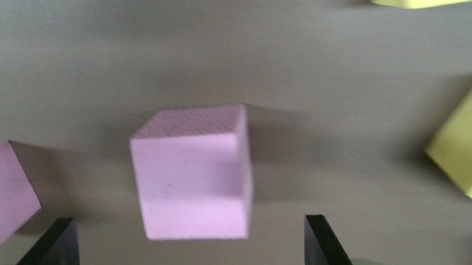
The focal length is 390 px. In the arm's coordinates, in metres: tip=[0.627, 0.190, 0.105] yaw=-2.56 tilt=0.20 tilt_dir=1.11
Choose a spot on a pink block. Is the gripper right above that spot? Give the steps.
Pink block: pixel (193, 171)
Going straight down, the gripper lands at: (211, 175)
Gap right in the picture ≈ -0.010 m
Gap up in the picture ≈ 0.002 m
Picture right, in the arm's axes = (cos(yaw), sin(yaw)) = (cos(-2.56), sin(-2.56)) = (-0.836, -0.549)
Picture up, in the arm's axes = (-sin(yaw), cos(yaw)) = (0.549, -0.836)
Move = gap right · picture right + gap up · picture up = -0.010 · (-0.836, -0.549) + 0.002 · (0.549, -0.836) = (0.009, 0.004) m
Target = tip + move = (0.627, 0.190) + (0.009, 0.004) = (0.636, 0.194) m
Distance to move = √(0.009² + 0.004²) = 0.010 m
Lined up (within 0.02 m)? 0.010 < 0.02, so yes
